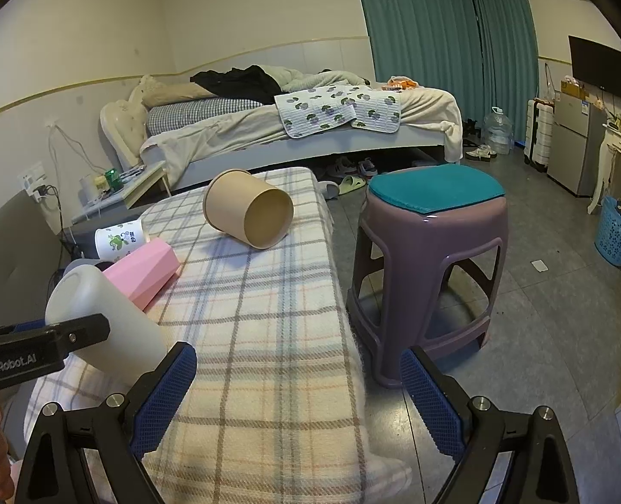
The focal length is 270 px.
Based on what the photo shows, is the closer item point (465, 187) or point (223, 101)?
point (465, 187)

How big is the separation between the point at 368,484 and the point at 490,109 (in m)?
3.881

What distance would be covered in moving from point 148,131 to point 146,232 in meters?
1.558

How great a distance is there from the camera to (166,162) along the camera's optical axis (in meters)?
1.336

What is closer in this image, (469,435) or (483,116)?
(469,435)

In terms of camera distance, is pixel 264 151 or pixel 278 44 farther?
pixel 278 44

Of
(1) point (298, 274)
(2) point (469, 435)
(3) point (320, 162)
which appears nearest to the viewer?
(2) point (469, 435)

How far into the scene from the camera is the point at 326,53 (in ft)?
7.366

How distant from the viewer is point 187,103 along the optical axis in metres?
1.406

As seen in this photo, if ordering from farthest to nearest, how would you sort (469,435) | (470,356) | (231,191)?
(470,356) → (231,191) → (469,435)

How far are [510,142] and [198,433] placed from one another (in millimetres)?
3070

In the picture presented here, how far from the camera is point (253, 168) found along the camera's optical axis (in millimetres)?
1449

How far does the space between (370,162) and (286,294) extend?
1568 millimetres

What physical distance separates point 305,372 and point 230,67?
3.044 meters

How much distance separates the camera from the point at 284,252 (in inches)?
11.93

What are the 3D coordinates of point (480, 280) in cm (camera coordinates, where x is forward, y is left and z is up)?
(67.7, -51.3, -7.7)

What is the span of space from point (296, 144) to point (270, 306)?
1.303 meters

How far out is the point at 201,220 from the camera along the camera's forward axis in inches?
16.47

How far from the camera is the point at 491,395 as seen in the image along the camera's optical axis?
0.519 meters

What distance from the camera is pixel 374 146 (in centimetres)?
140.7

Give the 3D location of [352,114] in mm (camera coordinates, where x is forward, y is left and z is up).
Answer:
(1284, -232, 744)

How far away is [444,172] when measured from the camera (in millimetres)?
539

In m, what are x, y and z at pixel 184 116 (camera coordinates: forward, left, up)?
(1.387, 0.779, 0.878)
